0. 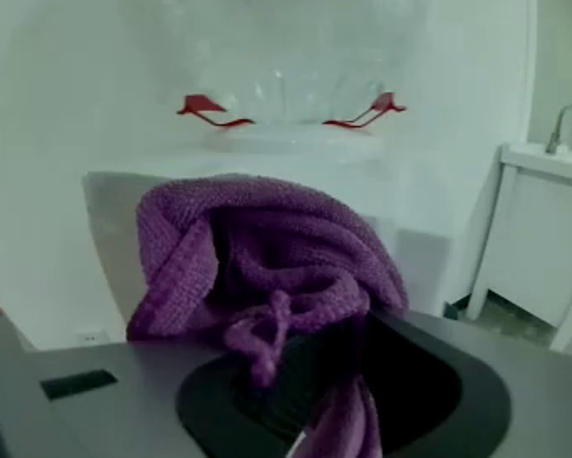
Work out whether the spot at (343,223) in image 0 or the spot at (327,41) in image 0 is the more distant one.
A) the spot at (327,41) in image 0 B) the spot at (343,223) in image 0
A

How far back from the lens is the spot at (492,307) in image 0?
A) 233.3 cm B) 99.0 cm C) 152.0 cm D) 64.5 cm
B

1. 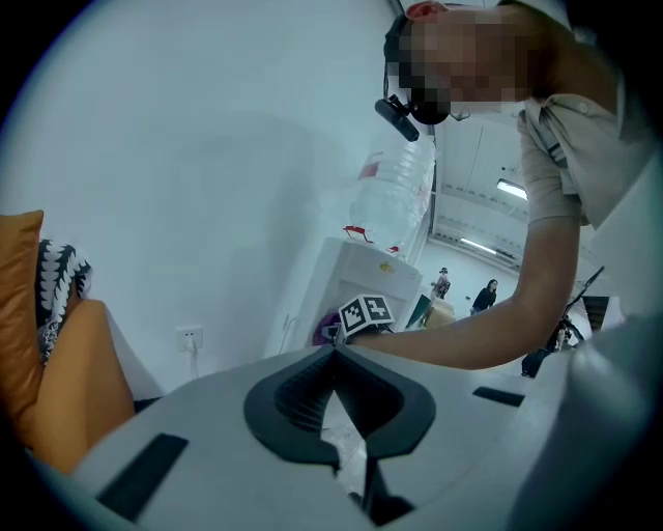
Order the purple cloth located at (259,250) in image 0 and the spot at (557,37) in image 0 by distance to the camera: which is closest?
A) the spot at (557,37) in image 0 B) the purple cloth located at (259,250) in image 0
B

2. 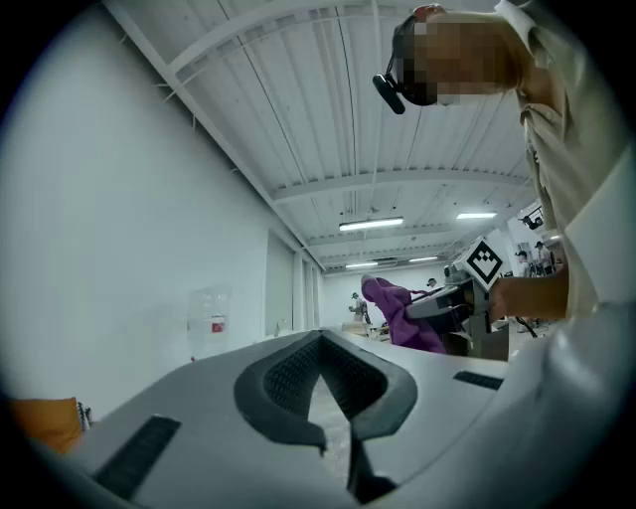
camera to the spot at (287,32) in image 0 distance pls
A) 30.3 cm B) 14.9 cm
B

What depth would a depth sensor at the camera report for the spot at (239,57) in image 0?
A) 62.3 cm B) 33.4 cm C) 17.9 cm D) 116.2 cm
C

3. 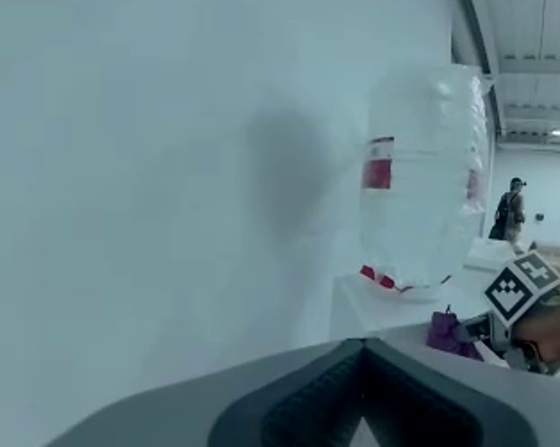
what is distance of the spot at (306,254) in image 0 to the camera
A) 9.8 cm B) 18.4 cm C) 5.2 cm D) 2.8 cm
A

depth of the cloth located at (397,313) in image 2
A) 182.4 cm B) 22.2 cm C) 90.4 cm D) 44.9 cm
B

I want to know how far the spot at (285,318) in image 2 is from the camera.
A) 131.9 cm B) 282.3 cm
B

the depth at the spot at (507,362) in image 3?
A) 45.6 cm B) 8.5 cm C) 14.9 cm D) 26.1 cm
D

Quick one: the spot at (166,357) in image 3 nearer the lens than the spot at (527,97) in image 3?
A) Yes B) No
A

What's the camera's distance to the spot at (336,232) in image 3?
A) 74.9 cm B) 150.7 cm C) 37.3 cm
A

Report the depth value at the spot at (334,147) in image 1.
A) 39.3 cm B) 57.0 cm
B

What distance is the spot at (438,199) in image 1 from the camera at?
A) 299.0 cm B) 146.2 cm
A

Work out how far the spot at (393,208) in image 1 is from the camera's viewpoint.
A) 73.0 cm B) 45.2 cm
B

